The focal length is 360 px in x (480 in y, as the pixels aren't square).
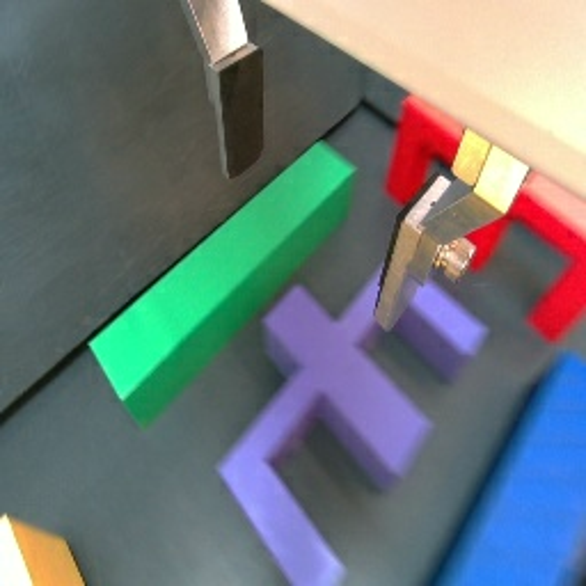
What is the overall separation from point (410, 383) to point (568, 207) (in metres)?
0.123

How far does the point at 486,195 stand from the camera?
0.292 feet

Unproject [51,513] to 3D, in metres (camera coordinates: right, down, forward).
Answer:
(-0.132, 0.092, 0.200)

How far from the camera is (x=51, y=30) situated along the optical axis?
0.221 metres

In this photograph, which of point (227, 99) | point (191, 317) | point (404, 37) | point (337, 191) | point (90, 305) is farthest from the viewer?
point (337, 191)

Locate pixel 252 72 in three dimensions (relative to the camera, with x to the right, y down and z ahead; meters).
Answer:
(-0.012, -0.062, 0.132)

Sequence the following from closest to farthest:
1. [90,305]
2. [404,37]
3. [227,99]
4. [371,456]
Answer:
[404,37]
[227,99]
[371,456]
[90,305]

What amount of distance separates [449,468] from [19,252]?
277 mm

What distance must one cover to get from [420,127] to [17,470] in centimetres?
31.1

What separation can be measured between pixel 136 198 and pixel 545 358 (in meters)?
0.296

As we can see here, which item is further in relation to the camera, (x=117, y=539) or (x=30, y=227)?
(x=30, y=227)

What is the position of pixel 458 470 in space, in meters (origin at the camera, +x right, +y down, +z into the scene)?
(0.103, 0.078, 0.212)

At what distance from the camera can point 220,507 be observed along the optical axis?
7.97 inches

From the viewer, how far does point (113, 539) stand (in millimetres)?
195

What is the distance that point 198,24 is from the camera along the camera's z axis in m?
0.117

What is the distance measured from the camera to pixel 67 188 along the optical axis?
22.8 cm

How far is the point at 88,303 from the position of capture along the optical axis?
0.237 m

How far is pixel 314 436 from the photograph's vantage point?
0.724 feet

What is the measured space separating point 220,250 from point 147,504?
0.122 meters

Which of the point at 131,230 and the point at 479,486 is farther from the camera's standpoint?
the point at 131,230

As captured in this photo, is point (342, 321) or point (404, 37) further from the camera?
point (342, 321)

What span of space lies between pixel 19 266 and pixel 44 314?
0.084ft

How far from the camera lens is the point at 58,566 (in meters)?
0.166
